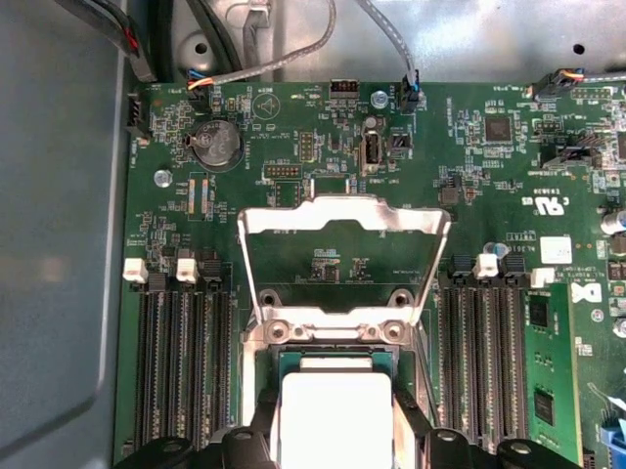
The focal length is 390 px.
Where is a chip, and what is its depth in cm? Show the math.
Location: (496, 124)
Edge pixels: (485, 128), (511, 128)
Size in the image = 511 − 485 = 26 px
Physical size ≈ 1.1 cm
Distance = focal length × physical size ÷ size in the image = 390 × 1.1 ÷ 26 = 16.5 cm
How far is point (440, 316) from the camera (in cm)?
16.0
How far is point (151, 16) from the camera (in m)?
0.189
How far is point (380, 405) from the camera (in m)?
0.143
